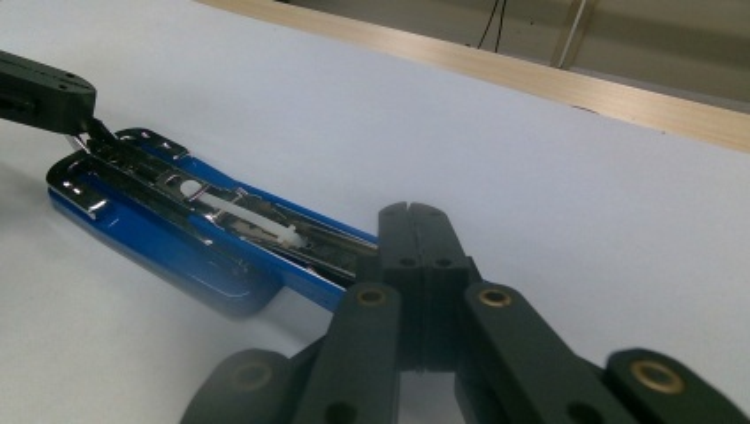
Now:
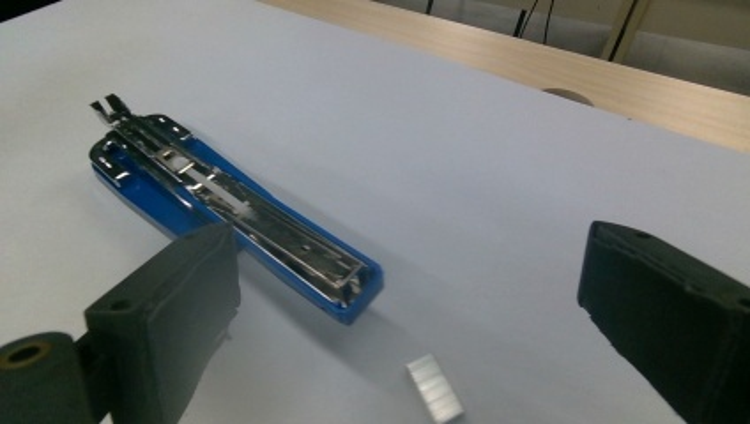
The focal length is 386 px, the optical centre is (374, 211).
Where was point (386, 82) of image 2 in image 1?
[396, 95]
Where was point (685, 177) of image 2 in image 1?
[725, 182]
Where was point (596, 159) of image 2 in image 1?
[636, 168]
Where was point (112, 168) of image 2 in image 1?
[82, 195]
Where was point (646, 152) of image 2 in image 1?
[679, 160]
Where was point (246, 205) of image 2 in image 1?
[293, 231]
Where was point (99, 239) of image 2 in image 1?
[69, 288]
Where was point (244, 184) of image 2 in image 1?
[283, 205]
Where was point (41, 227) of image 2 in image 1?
out of view
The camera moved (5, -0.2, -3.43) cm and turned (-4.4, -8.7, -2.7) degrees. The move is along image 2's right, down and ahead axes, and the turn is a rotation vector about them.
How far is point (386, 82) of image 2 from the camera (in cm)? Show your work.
Match in image 1: (396, 95)
Lens distortion: small
With the camera's turn undone = (396, 95) rotated by (4.4, 8.7, 2.7) degrees = (464, 61)
Shift in x = 464 - 386 = 78 px
Pixels from centre = 464 - 374 = 90 px
Depth = (focal length · move right - pixels from centre · move ahead) / shift = (386 · 5 - 90 · (-3.43)) / 78 = (1930 - (-308.7)) / 78 = 2238.7 / 78 = 28.7 cm
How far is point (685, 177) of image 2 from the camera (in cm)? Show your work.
Match in image 1: (725, 182)
Lens distortion: small
With the camera's turn undone = (725, 182) rotated by (4.4, 8.7, 2.7) degrees = (856, 165)
Shift in x = 856 - 685 = 171 px
Pixels from centre = 856 - 374 = 482 px
Depth = (focal length · move right - pixels from centre · move ahead) / shift = (386 · 5 - 482 · (-3.43)) / 171 = (1930 - (-1653.26)) / 171 = 3583.26 / 171 = 21.0 cm
